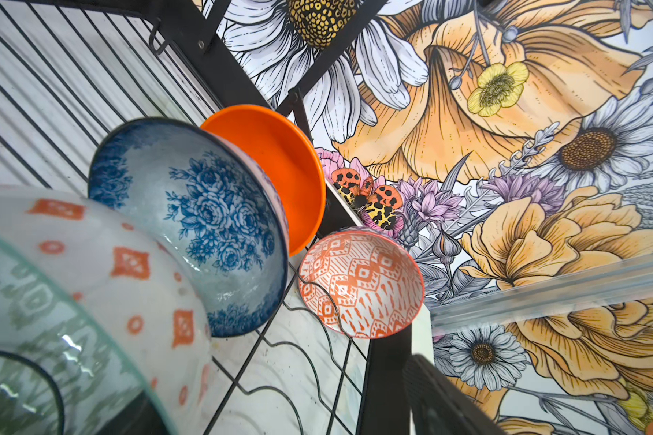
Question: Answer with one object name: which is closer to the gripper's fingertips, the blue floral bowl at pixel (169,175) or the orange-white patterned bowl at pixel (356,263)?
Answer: The blue floral bowl.

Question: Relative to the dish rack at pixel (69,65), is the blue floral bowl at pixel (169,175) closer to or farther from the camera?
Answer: Closer.

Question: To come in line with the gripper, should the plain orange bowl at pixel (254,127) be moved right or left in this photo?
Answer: Right.

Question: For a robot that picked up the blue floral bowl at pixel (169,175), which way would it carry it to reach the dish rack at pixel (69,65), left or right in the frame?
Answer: Left.

